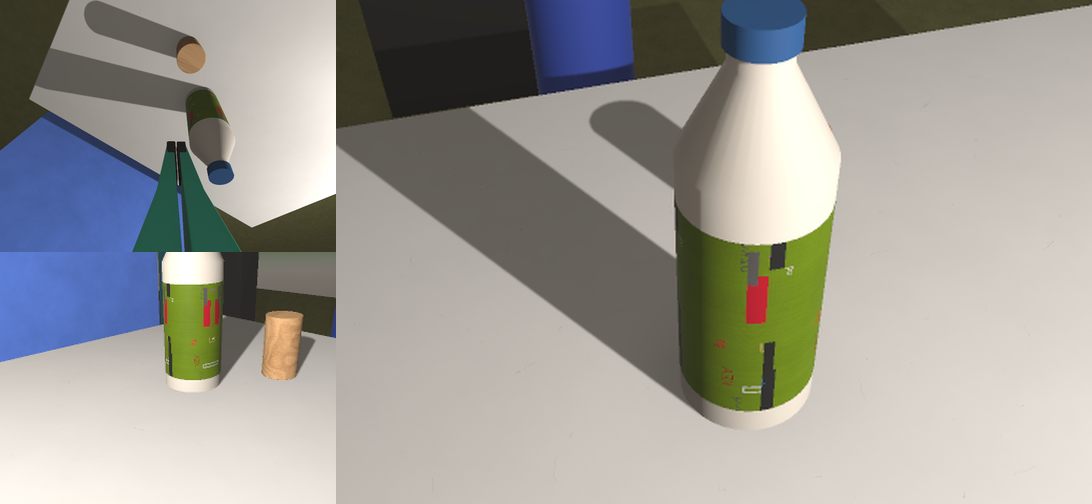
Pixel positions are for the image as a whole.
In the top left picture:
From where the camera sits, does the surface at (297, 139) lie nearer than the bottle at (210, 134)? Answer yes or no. No.
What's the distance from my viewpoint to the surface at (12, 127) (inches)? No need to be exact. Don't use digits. Fifty-five inches.
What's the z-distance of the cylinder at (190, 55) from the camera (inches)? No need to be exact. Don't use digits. Ten inches.
